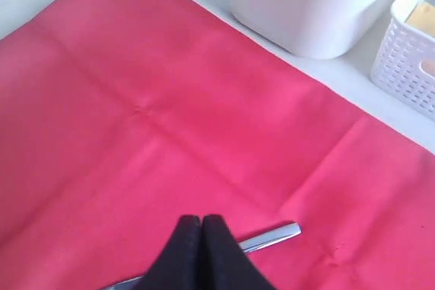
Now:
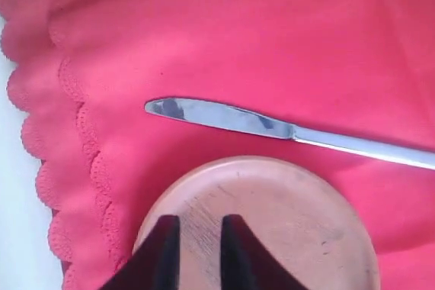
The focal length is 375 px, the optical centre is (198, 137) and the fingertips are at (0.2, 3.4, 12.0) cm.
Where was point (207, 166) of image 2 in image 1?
out of view
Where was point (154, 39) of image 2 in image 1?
[42, 264]
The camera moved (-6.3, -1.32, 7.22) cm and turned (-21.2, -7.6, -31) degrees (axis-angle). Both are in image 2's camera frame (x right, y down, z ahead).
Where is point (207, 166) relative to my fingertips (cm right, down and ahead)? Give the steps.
Match in image 1: out of view, so can't triangulate
Depth ≈ 23.5 cm
Right of the camera = (x - centre x) × depth / focal length = (207 - 198) × 23.5 / 375 = 0.6 cm
Down from the camera = (y - centre y) × depth / focal length = (166 - 137) × 23.5 / 375 = 1.8 cm
From the fingertips = (right, down, depth) - fingertips = (0.6, 1.8, 23.5) - (0.2, 3.4, 12.0) = (0.4, -1.6, 11.5) cm
Would closing now pinch that exact spot? no
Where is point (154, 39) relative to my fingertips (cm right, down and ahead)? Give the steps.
Match in image 1: (42, 264)
Lens distortion: small
Corrected for the turn = (42, 264) rotated by (21.2, 7.6, 31) degrees = (94, 46)
Parallax in x = 94 - 154 = -60 px
Pixels from centre = 94 - 198 = -104 px
Depth = (focal length × move right - pixels from centre × move ahead) / parallax = (375 × (-6.3) - (-104) × 7.22) / (-60) = (-2362.5 - (-750.88)) / (-60) = -1611.62 / (-60) = 26.9 cm
Right of the camera = (x - centre x) × depth / focal length = (154 - 198) × 26.9 / 375 = -3.2 cm
Down from the camera = (y - centre y) × depth / focal length = (39 - 137) × 26.9 / 375 = -7.0 cm
From the fingertips = (right, down, depth) - fingertips = (-3.2, -7.0, 26.9) - (0.2, 3.4, 12.0) = (-3.4, -10.4, 14.9) cm
Would closing now pinch that exact spot? no
